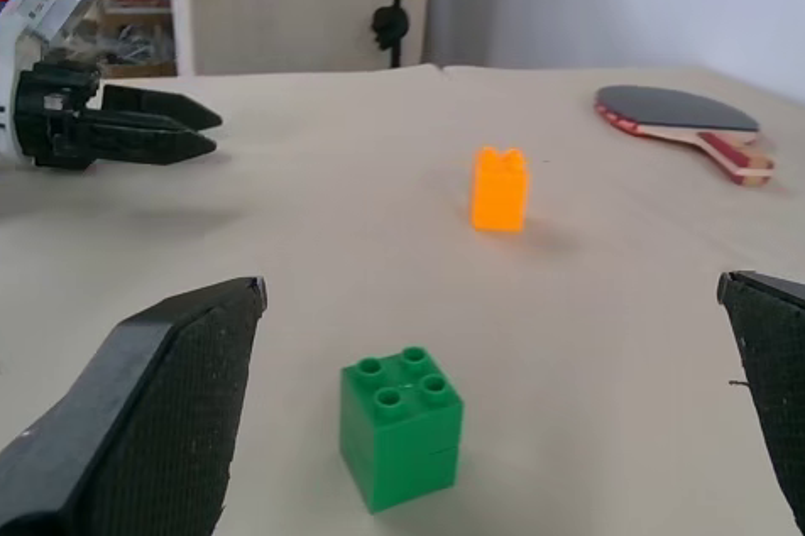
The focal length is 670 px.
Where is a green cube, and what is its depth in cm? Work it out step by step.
Position in the image: (403, 428)
Endpoints: (377, 357), (425, 493)
Size in pixels = √((425 − 377)² + (493 − 357)²) = 144 px
Real size ≈ 4.9 cm
Depth = focal length × real size ÷ size in pixels = 670 × 4.9 ÷ 144 = 22.8 cm
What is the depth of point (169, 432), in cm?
7.0
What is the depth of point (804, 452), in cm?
8.0
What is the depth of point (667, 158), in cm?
56.4
